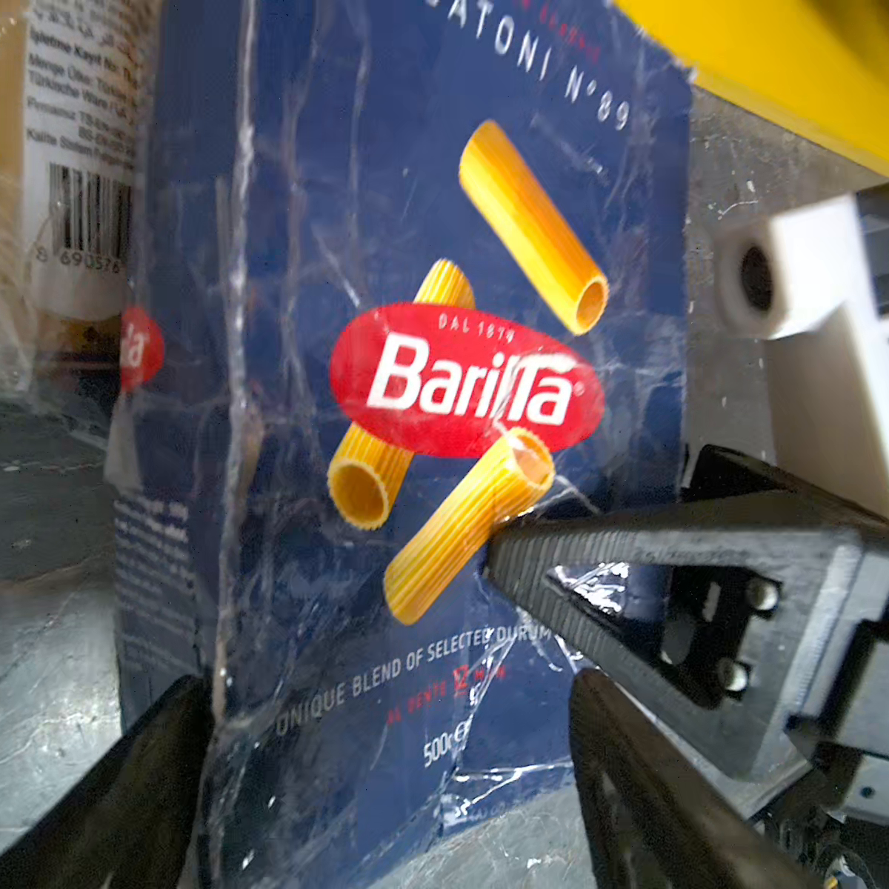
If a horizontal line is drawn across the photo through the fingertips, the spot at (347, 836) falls below it.
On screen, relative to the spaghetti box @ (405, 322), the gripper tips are lower.
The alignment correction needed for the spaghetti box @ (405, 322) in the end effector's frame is 0.004 meters to the right and 0.057 meters up.
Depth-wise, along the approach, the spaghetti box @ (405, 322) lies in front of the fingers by 0.046 meters.
